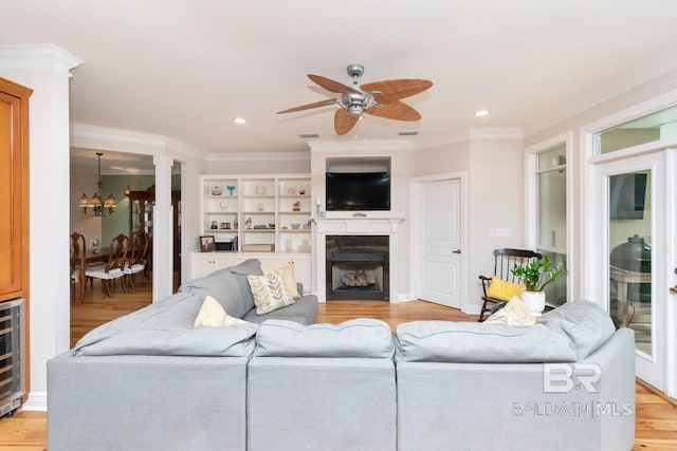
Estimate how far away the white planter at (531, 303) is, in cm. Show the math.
Edges: (534, 291), (534, 316)
Actual size ~ 22.0 cm
Size in pixels = 316 - 291 = 25 px
Focal length ~ 330 px
Distance from the camera = focal length * actual size / size in pixels = 330 * 22.0 / 25 = 290.4 cm
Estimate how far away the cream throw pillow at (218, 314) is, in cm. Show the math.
Edges: (193, 322), (244, 321)
Actual size ~ 30.7 cm
Size in pixels = sqrt((244 - 193)**2 + (322 - 321)**2) = 51 px
Distance from the camera = focal length * actual size / size in pixels = 330 * 30.7 / 51 = 198.6 cm
